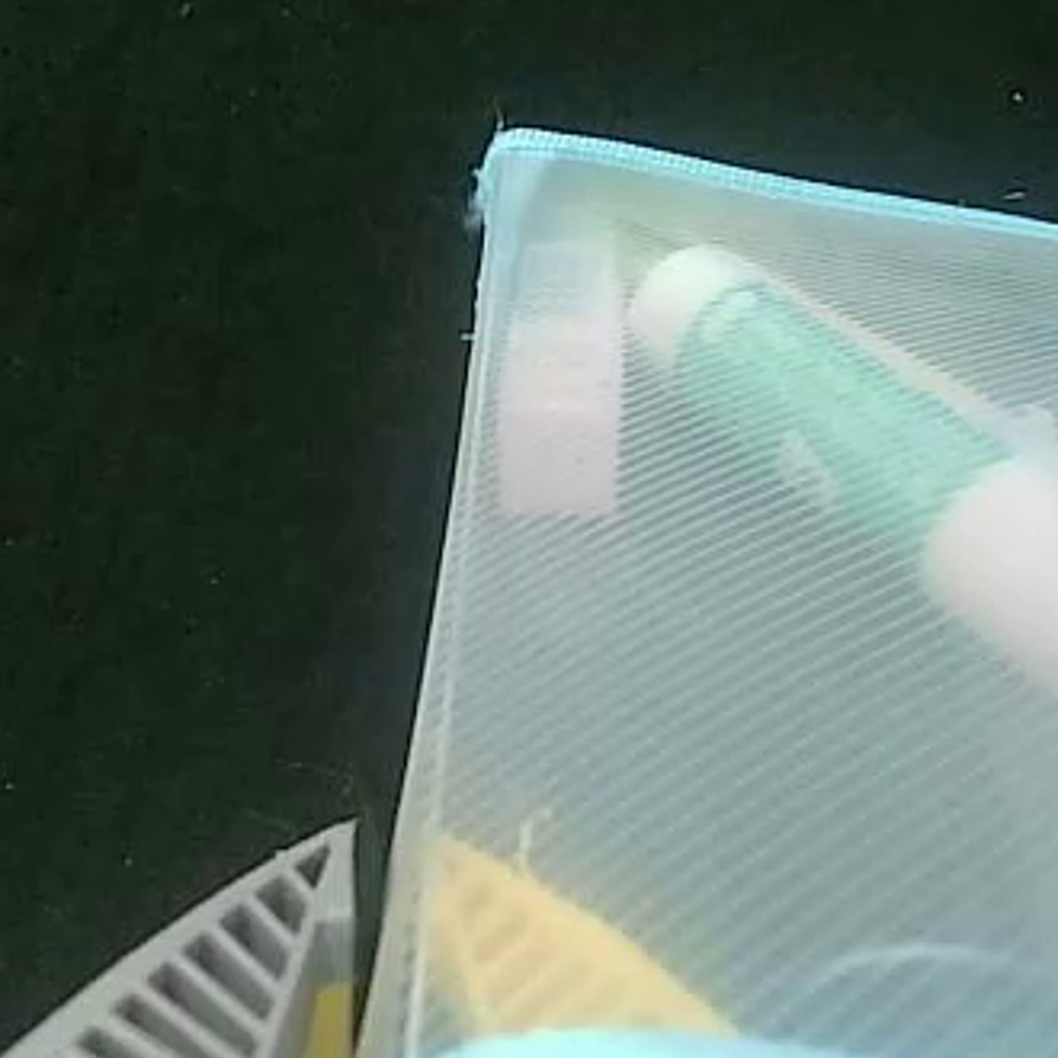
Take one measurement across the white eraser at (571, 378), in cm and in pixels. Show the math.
Actual size ≈ 2.3 cm
Endpoints: (498, 378), (620, 378)
Size in the image = 620 - 498 = 122 px
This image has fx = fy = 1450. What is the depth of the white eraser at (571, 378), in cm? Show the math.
Distance = focal length × actual size / size in the image = 1450 × 2.3 / 122 = 27.3 cm
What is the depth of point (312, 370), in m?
0.29
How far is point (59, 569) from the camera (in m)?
0.28
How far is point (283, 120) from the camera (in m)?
0.30
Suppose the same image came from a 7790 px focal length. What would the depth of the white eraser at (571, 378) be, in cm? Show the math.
Distance = focal length × actual size / size in the image = 7790 × 2.3 / 122 = 146.9 cm
